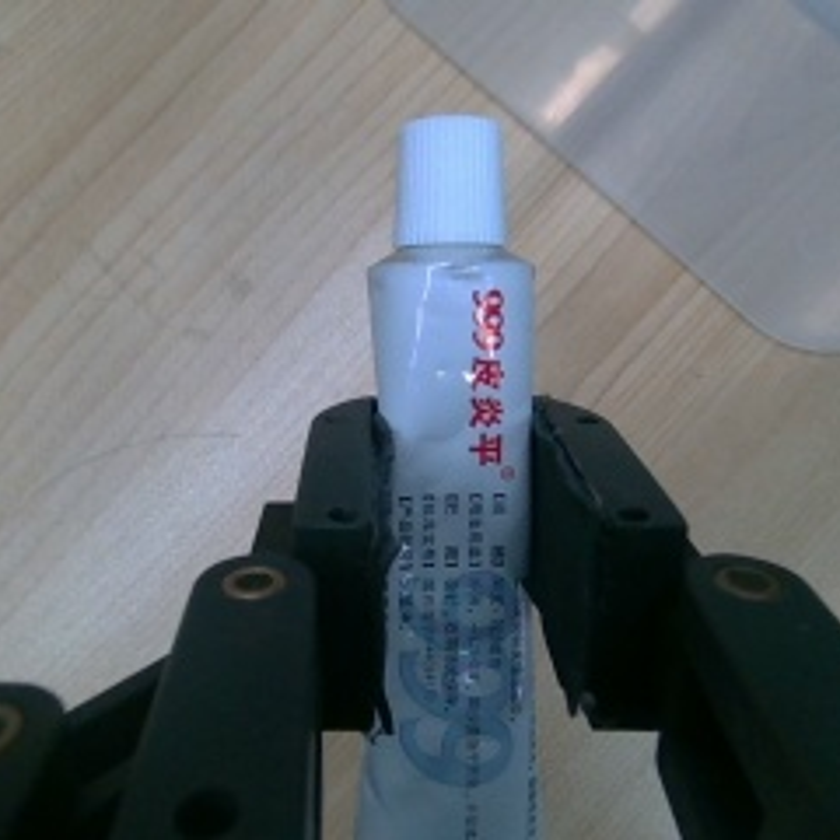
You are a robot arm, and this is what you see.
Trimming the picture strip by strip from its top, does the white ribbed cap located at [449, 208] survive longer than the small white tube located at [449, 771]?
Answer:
No
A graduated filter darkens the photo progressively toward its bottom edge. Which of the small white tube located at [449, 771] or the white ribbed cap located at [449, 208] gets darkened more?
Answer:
The small white tube
